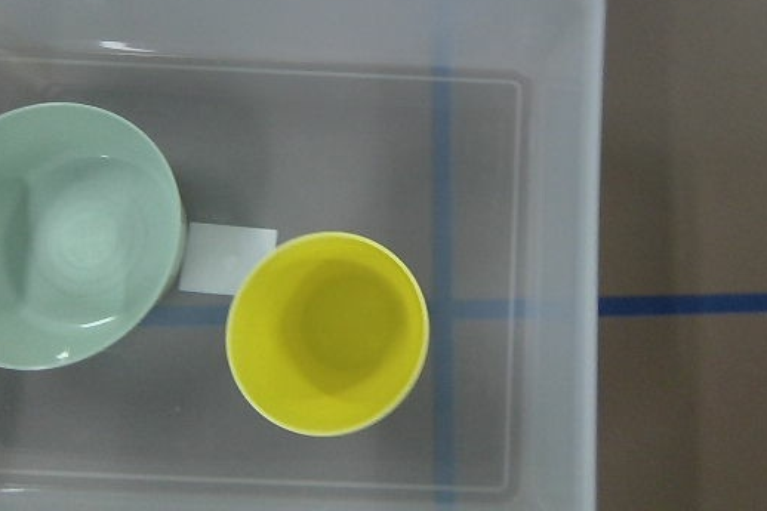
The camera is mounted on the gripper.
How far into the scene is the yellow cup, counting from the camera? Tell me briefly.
The yellow cup sits about 12.9 in away.
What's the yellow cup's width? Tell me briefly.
Something like 3.4 in.
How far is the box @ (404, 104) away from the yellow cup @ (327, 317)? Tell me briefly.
4.8 in or so.
